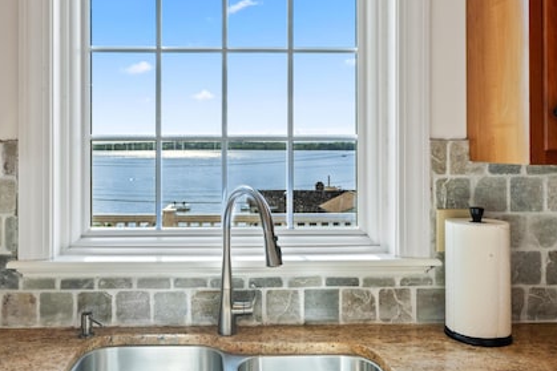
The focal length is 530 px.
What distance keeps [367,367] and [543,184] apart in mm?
753

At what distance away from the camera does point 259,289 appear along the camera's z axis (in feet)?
5.08

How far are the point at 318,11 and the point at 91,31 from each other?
728 millimetres

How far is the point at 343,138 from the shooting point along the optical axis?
172 centimetres

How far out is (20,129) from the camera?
142 centimetres

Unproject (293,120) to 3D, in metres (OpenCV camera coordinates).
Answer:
(0.04, -0.21, 1.70)

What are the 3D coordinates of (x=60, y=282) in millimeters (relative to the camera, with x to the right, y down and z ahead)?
(-623, 278, 1469)

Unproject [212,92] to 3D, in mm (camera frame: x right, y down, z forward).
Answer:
(-213, -297, 1656)

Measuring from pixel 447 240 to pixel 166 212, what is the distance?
0.83 m

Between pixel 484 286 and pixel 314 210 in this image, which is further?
pixel 314 210

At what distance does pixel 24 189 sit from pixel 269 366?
2.72ft

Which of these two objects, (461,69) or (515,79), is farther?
(461,69)

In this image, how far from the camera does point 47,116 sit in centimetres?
143

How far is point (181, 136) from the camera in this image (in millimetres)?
1654

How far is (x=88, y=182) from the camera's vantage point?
1.63 metres

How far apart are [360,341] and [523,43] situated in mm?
846

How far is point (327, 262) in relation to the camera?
1.55 m

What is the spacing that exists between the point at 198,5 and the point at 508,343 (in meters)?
1.30

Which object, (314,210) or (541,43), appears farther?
(314,210)

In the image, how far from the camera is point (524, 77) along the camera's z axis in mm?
1295

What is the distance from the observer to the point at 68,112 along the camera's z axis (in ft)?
5.06
